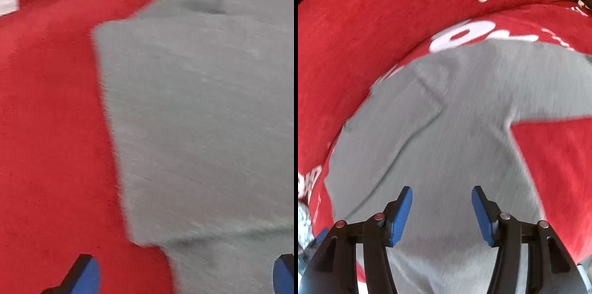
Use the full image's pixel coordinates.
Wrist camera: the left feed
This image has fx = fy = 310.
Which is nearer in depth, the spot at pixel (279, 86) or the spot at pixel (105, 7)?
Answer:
the spot at pixel (279, 86)
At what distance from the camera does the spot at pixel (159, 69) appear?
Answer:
about 19.3 cm
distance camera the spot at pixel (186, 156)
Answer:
about 16.8 cm
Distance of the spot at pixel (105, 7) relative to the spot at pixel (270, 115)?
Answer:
about 17.0 cm
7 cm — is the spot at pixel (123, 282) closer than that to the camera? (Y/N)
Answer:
N
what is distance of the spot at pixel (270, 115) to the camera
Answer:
about 16.7 cm
